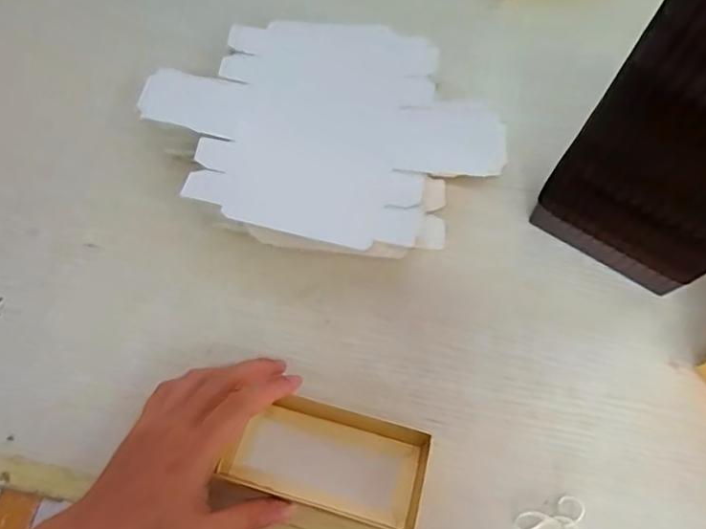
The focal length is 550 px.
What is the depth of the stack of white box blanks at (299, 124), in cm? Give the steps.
Endpoints: (137, 110), (506, 150)
Actual size ≈ 27.8 cm
Size in pixels = √((506 − 137)² + (150 − 110)²) = 371 px
Distance from the camera = focal length × actual size ÷ size in pixels = 550 × 27.8 ÷ 371 = 41.2 cm
